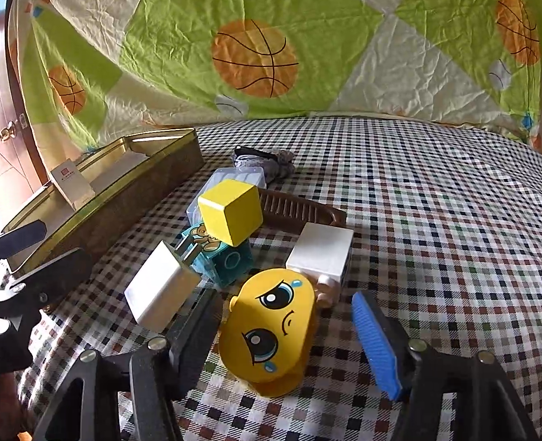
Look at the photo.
Prompt: Distance of pixel <168, 152> relative to pixel <217, 210>? Use mm.
Response: 180 millimetres

Prompt: What distance is pixel <269, 31> from the camera at? Use mm.
Response: 345 millimetres

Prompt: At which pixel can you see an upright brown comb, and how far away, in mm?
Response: The camera can't see the upright brown comb from here.

